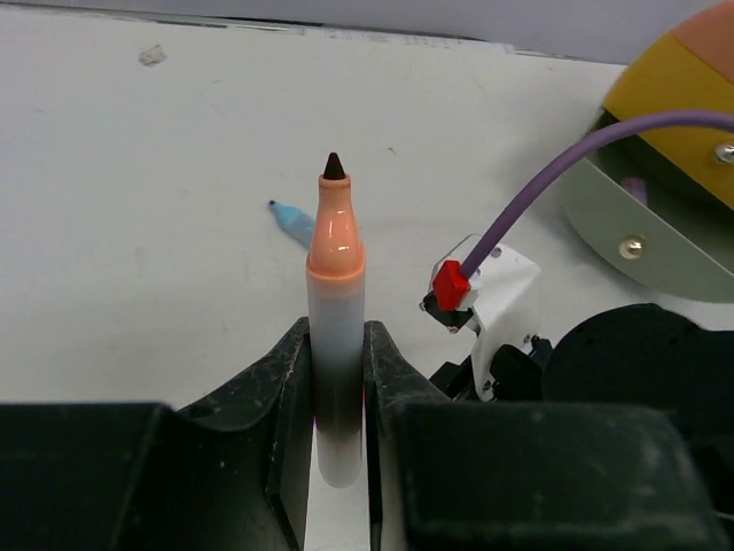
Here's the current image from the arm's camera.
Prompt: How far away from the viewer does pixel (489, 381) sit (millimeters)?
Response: ~241 mm

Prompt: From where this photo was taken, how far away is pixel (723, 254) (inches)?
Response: ~17.7 in

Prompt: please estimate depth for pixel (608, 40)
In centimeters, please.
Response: ~67.9 cm

